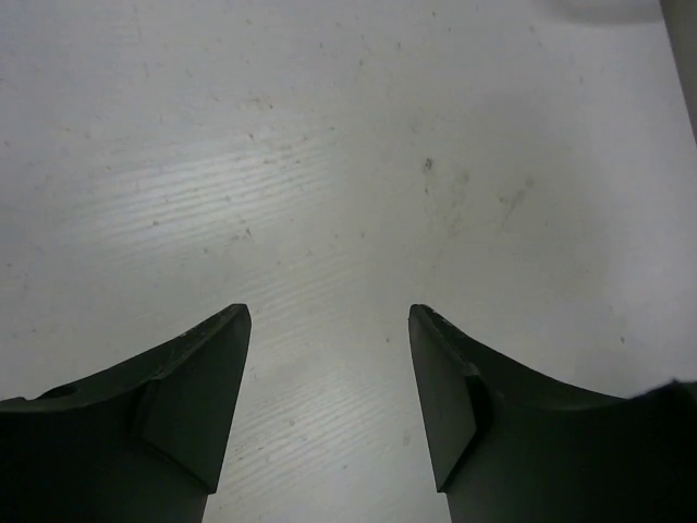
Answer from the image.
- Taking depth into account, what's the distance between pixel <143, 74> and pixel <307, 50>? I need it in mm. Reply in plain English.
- My estimate is 93 mm.
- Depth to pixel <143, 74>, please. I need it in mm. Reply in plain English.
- Somewhere near 201 mm.
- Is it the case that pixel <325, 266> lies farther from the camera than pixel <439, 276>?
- no
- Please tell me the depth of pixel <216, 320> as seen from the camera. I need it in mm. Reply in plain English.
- Around 125 mm.
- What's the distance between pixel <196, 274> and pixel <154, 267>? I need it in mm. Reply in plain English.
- My estimate is 19 mm.
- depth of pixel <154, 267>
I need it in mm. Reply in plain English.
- I'd say 196 mm.
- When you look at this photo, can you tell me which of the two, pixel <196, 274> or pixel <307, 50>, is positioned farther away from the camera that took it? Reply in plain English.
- Pixel <307, 50> sits farther back.
